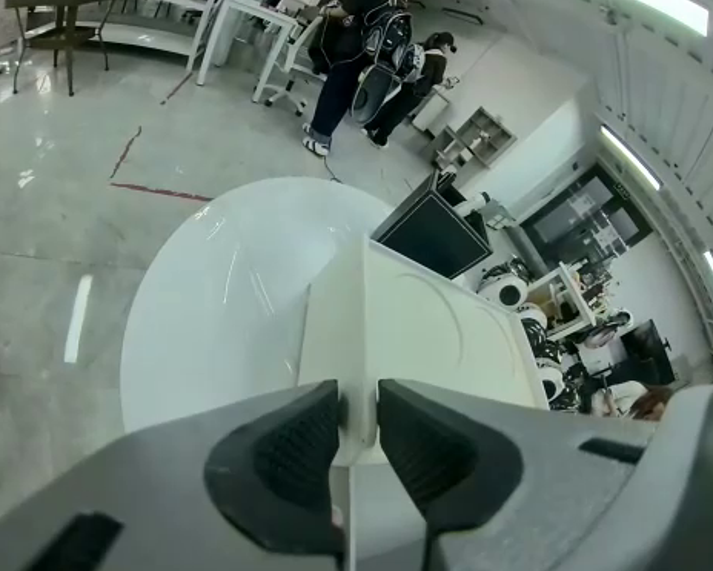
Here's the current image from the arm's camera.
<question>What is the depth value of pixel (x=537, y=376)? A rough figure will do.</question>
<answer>about 22cm</answer>
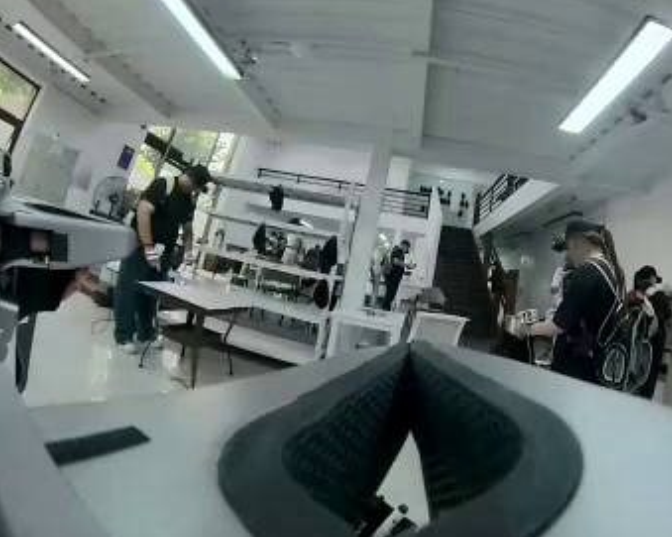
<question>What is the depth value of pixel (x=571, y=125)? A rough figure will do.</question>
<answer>about 159cm</answer>
